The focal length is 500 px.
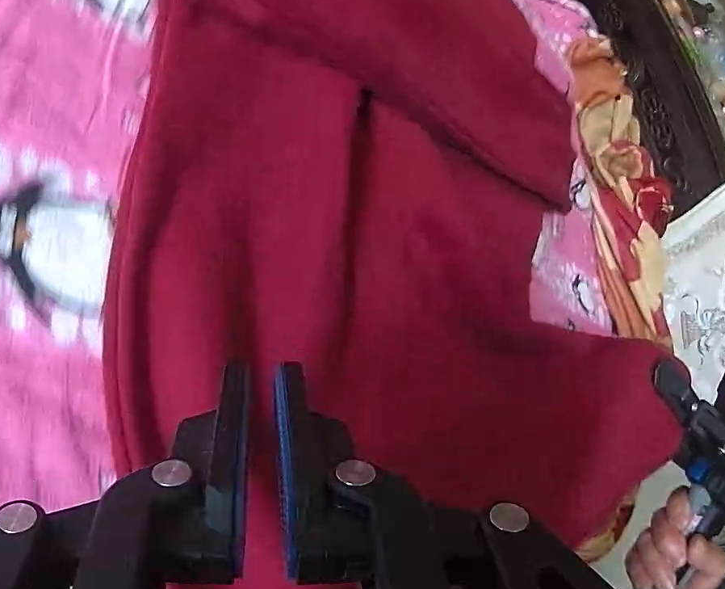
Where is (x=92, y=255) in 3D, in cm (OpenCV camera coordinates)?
(-9.6, -1.3, 16.0)

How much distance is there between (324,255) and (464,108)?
168mm

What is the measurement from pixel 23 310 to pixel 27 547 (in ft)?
0.354

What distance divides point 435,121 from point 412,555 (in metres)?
0.275

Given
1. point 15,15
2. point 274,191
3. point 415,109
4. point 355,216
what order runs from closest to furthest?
point 15,15 → point 274,191 → point 355,216 → point 415,109

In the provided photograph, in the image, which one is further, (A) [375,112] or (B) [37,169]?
(A) [375,112]

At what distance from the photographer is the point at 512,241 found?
35.8 cm

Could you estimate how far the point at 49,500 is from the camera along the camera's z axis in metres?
0.131

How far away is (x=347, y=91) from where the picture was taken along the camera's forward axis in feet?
0.828

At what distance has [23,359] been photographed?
0.134 m

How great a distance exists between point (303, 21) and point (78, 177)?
0.143 m

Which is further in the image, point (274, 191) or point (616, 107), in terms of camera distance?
point (616, 107)

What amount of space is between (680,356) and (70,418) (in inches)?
36.82

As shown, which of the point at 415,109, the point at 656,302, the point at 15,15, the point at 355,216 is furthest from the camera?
the point at 656,302

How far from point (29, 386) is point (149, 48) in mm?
155

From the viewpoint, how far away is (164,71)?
0.601 feet

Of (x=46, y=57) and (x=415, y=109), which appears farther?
(x=415, y=109)

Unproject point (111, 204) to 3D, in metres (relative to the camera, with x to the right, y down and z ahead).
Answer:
(-0.094, -0.034, 0.168)

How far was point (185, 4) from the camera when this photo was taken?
0.199 meters

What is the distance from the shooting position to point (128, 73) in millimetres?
180

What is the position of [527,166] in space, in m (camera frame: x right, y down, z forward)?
(0.129, -0.094, 0.359)

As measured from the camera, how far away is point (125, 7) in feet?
0.594

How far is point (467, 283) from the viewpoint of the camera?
0.295 m
